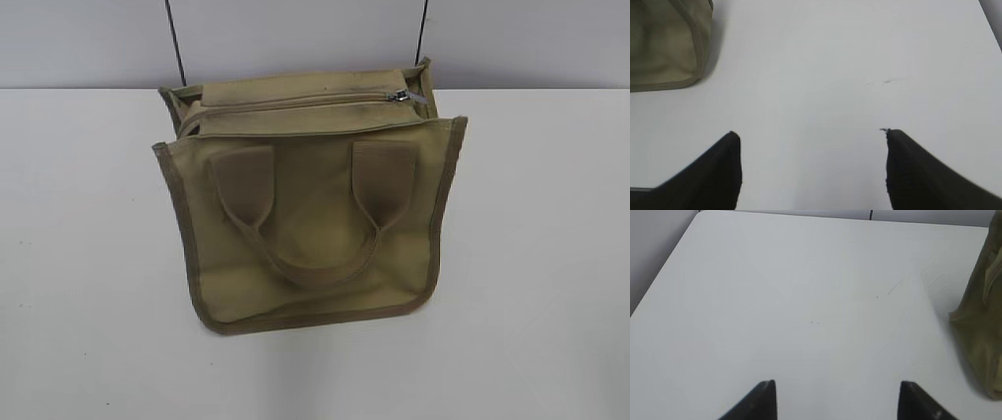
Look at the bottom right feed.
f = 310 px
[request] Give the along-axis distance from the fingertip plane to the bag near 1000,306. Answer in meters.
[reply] About 0.271 m.
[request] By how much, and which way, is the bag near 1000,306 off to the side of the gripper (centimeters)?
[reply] Right 20.7 cm.
